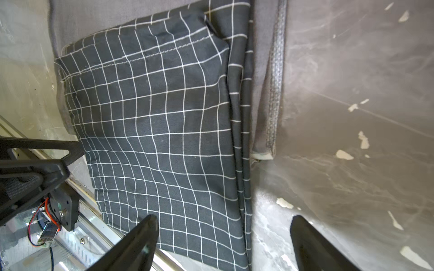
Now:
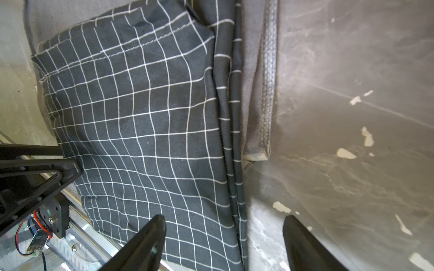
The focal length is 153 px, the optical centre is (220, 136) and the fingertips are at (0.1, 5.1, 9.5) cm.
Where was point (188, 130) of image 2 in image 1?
[201, 130]
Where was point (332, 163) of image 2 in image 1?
[331, 163]
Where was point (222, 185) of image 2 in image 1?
[231, 180]
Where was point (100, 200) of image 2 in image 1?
[112, 194]
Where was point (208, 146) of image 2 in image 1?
[220, 145]
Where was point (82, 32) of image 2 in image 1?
[106, 38]
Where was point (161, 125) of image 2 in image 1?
[175, 125]
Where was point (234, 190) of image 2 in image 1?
[242, 186]
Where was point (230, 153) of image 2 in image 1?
[240, 152]
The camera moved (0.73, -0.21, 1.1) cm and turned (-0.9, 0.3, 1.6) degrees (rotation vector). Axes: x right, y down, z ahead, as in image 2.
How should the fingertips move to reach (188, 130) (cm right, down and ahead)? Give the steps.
Same point in image 1: (201, 130)
Lens distortion: small
Corrected for the turn = (201, 130) rotated by (0.9, -0.3, -1.6) degrees = (200, 128)
Disparity in x = 200 - 188 = 12 px
Pixels from centre = 200 - 220 = -20 px
Depth = (focal length * move right - pixels from centre * move ahead) / disparity = (153 * 0.73 - (-20) * 1.1) / 12 = (111.69 - (-22)) / 12 = 133.69 / 12 = 11.1 cm
Right of the camera = (x - centre x) * depth / focal length = (188 - 220) * 11.1 / 153 = -2.3 cm
Down from the camera = (y - centre y) * depth / focal length = (130 - 136) * 11.1 / 153 = -0.4 cm
From the fingertips = (right, down, depth) - fingertips = (-2.3, -0.4, 11.1) - (0.1, 5.1, 9.5) = (-2.4, -5.5, 1.6) cm
Would closing now pinch that exact spot? no
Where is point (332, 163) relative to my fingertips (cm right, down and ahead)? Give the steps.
Same point in image 1: (331, 163)
Lens distortion: small
Corrected for the turn = (331, 163) rotated by (0.9, -0.3, -1.6) degrees = (330, 157)
Disparity in y = 157 - 163 = -6 px, too small to triangulate
Depth by eye: about 9.7 cm
Right of the camera = (x - centre x) * depth / focal length = (332 - 220) * 9.7 / 153 = 7.1 cm
Down from the camera = (y - centre y) * depth / focal length = (163 - 136) * 9.7 / 153 = 1.7 cm
From the fingertips = (right, down, depth) - fingertips = (7.1, 1.7, 9.7) - (0.1, 5.1, 9.5) = (7.0, -3.4, 0.2) cm
Would closing now pinch that exact spot? no
